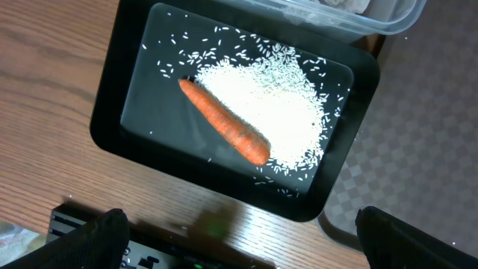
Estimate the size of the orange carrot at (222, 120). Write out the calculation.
True span ≈ 13.5 cm
Edges: (179, 81), (267, 160)
Span in pixels = √((267 − 179)² + (160 − 81)²) = 118 px
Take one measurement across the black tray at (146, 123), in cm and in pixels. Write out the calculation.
True span ≈ 27.8 cm
Edges: (107, 53), (350, 144)
Span in pixels = √((350 − 107)² + (144 − 53)²) = 259 px
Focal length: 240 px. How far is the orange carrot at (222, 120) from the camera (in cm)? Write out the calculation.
Depth = focal length × true span / span in pixels = 240 × 13.5 / 118 = 27.5 cm
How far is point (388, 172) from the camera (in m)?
0.278
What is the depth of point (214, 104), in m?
0.277
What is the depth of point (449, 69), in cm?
25.8
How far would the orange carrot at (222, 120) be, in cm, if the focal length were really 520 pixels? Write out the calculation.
Depth = focal length × true span / span in pixels = 520 × 13.5 / 118 = 59.5 cm
